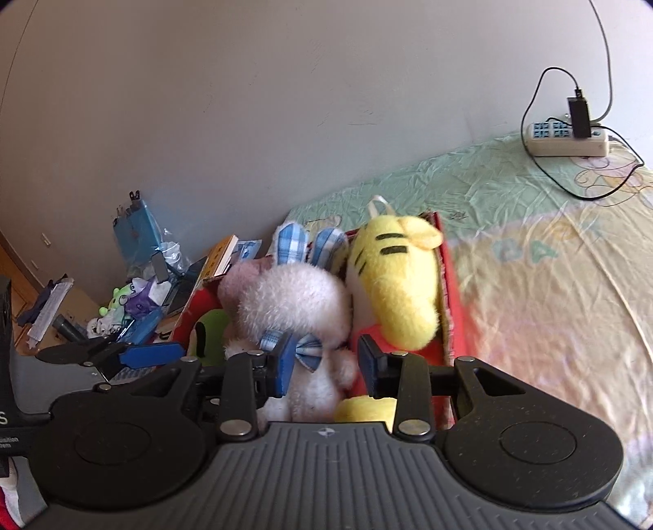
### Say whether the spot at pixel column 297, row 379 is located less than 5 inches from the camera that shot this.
No

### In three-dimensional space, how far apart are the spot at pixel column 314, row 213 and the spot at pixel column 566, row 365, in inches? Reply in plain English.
The estimated distance from the spot at pixel column 566, row 365 to the spot at pixel column 314, row 213 is 22.6 inches.

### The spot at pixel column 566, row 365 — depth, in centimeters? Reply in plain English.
Relative to the camera, the spot at pixel column 566, row 365 sits at a depth of 19.9 centimeters.

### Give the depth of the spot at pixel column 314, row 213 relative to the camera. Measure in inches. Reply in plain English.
The spot at pixel column 314, row 213 is at a depth of 26.7 inches.

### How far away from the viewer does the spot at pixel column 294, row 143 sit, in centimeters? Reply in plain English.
The spot at pixel column 294, row 143 has a depth from the camera of 64.9 centimeters.

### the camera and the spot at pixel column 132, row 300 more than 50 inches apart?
No

